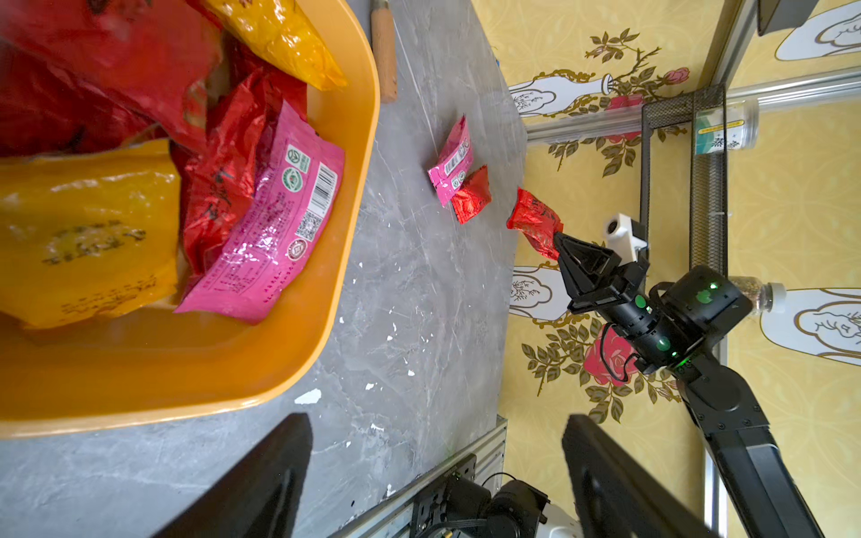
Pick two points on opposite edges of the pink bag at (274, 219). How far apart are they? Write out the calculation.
Actual size ≈ 12.9 cm
Edge pixels: (225, 315), (318, 137)
Size in the image = sqrt((318 - 225)^2 + (315 - 137)^2) = 201 px
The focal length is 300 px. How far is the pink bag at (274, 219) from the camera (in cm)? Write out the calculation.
Distance = focal length * actual size / size in the image = 300 * 12.9 / 201 = 19.3 cm
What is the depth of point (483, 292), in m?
0.607
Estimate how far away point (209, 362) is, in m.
0.180
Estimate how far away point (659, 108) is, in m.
0.656
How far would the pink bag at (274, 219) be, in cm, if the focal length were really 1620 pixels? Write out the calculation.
Distance = focal length * actual size / size in the image = 1620 * 12.9 / 201 = 104.0 cm
